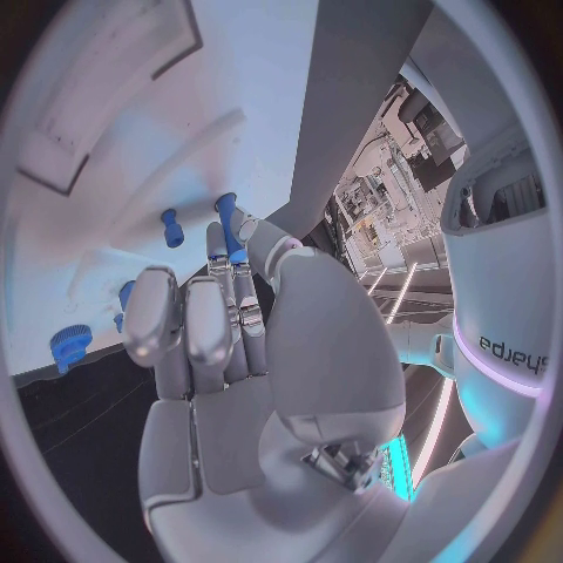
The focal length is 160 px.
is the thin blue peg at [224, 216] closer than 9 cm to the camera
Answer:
Nope.
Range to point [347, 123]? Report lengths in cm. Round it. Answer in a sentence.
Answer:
The camera is separated from point [347, 123] by 14 cm.
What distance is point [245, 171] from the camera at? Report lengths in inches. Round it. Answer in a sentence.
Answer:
In this image, the depth of point [245, 171] is roughly 5 in.
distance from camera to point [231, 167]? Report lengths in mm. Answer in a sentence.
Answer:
Point [231, 167] appears at a camera distance of 107 mm.
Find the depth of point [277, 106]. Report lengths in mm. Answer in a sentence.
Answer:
The camera is separated from point [277, 106] by 83 mm.
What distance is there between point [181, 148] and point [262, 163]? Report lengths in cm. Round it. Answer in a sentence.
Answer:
Point [181, 148] and point [262, 163] are 8 cm apart.
